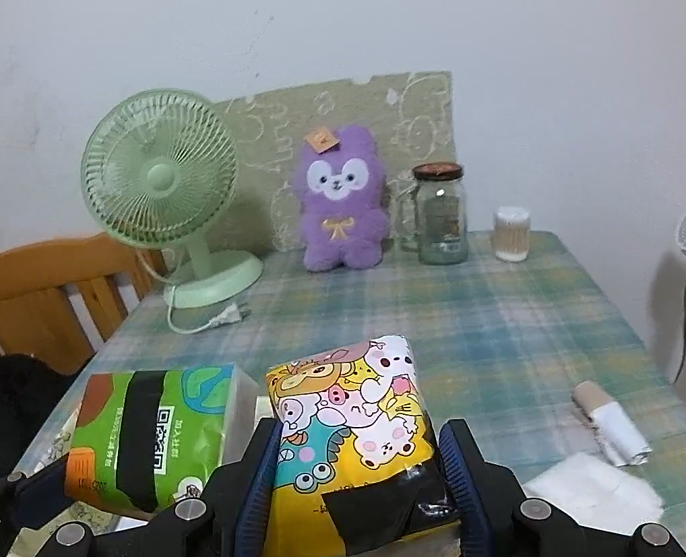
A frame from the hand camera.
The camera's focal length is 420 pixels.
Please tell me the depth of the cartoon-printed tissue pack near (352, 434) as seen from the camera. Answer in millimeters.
approx. 103 mm

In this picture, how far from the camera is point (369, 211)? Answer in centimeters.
approx. 60.1 cm

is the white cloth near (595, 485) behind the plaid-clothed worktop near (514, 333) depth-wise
no

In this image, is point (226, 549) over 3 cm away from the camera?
yes

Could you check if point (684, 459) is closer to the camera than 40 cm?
yes

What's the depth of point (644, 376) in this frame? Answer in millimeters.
approx. 323 mm

